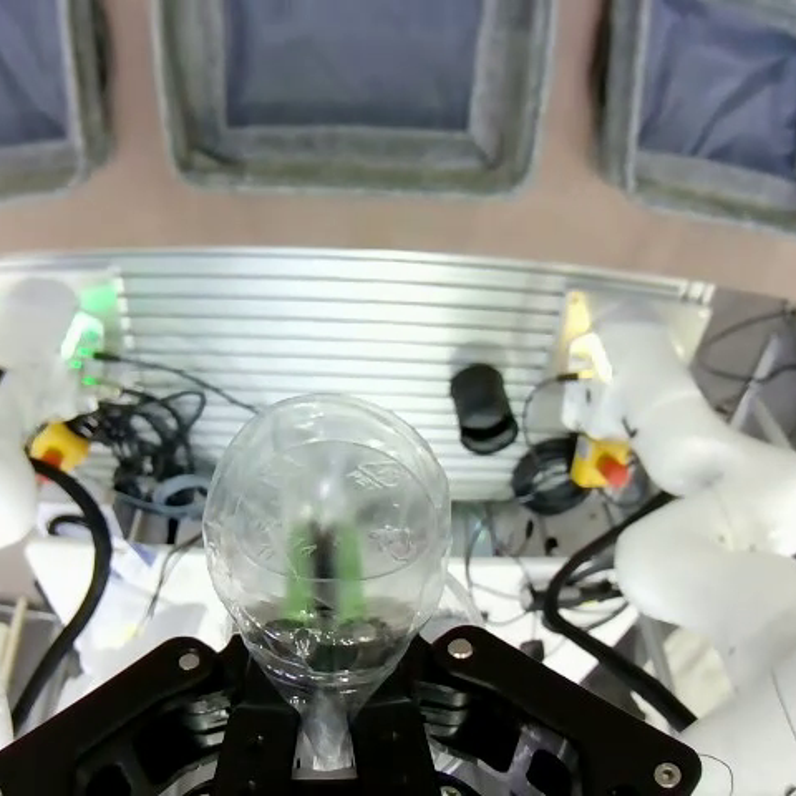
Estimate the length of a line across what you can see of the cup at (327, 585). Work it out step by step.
Real span ≈ 4.1 cm
Endpoints: (214, 585), (443, 585)
Apparent span = 443 - 214 = 229 px
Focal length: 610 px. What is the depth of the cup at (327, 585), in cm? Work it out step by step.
Distance from the camera = focal length * real span / apparent span = 610 * 4.1 / 229 = 10.9 cm
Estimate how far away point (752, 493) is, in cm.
49.7
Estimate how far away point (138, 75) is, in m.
0.453
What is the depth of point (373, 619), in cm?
9.5
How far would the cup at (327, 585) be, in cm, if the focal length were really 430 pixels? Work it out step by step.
Distance from the camera = focal length * real span / apparent span = 430 * 4.1 / 229 = 7.7 cm
